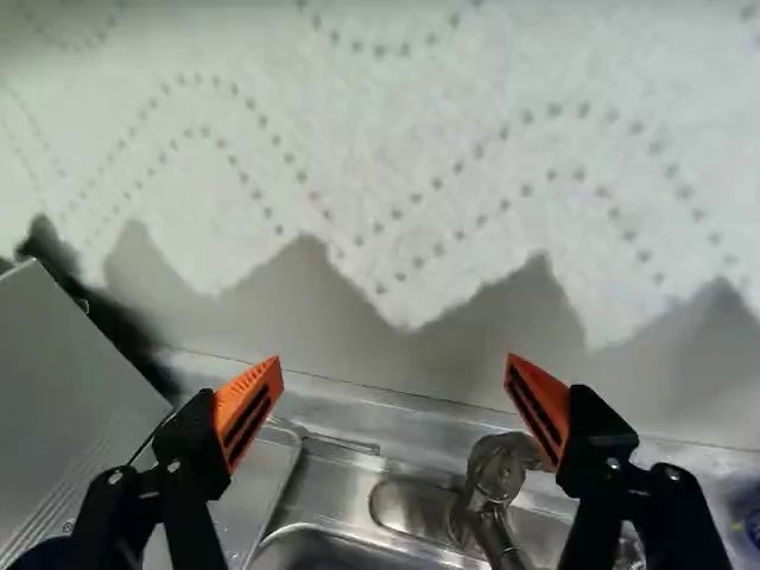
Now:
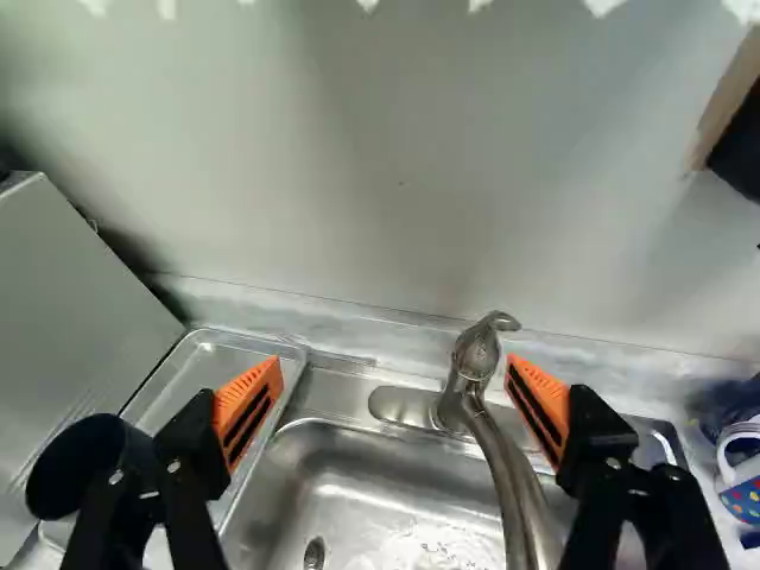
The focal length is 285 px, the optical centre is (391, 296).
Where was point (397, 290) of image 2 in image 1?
[403, 374]
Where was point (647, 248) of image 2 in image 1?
[680, 346]
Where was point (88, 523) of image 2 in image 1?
on the gripper
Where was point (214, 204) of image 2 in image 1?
[214, 285]
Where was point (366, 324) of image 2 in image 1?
[369, 409]
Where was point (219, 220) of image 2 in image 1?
[218, 299]
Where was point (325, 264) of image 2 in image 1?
[327, 345]
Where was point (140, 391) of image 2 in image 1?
hidden
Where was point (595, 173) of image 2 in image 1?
[619, 273]
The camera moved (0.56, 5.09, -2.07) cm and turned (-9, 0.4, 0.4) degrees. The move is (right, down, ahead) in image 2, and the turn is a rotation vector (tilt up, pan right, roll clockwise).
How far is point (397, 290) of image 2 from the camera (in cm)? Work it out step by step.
Same point in image 1: (403, 374)
Lens distortion: small
Without the rotation = (403, 374) rotated by (9, -0.4, -0.4) degrees = (401, 327)
Disparity in y = 327 - 290 = 37 px
Pixels from centre = 327 - 296 = 31 px
Depth = (focal length * move down - pixels from centre * move ahead) / disparity = (285 * 5.09 - 31 * (-2.07)) / 37 = (1450.65 - (-64.17)) / 37 = 1514.82 / 37 = 40.9 cm
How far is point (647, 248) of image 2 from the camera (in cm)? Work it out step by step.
Same point in image 1: (680, 346)
Lens distortion: small
Without the rotation = (680, 346) rotated by (9, -0.4, -0.4) degrees = (672, 299)
Disparity in y = 299 - 248 = 51 px
Pixels from centre = 299 - 296 = 3 px
Depth = (focal length * move down - pixels from centre * move ahead) / disparity = (285 * 5.09 - 3 * (-2.07)) / 51 = (1450.65 - (-6.21)) / 51 = 1456.86 / 51 = 28.6 cm
